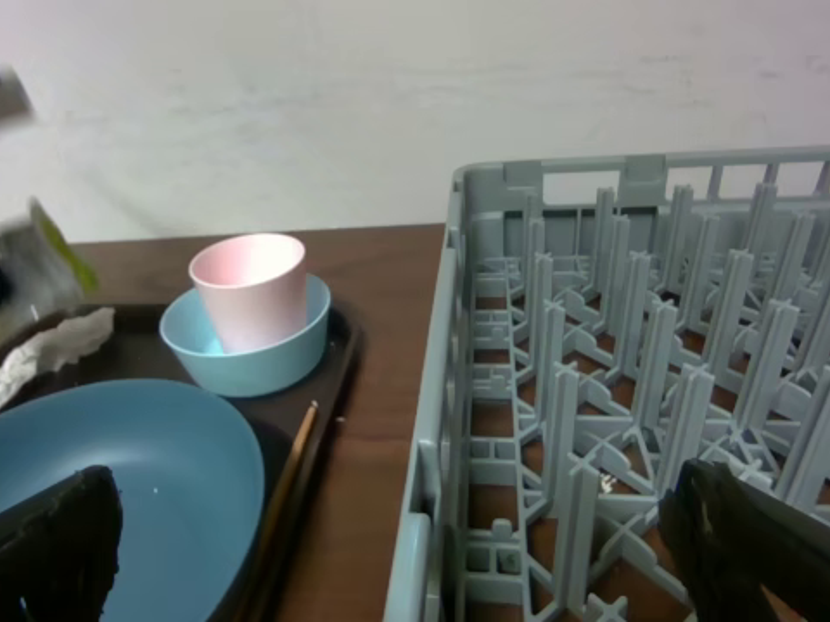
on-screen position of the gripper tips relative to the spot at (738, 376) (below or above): below
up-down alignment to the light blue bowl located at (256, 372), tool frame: down: 11.6cm
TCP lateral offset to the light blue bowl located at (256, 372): left: 8.3cm
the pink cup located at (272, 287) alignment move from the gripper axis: left: 7.0cm, down: 6.0cm
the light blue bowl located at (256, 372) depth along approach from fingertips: 23.8cm
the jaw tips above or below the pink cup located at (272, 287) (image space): below
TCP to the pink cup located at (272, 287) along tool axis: 24.7cm
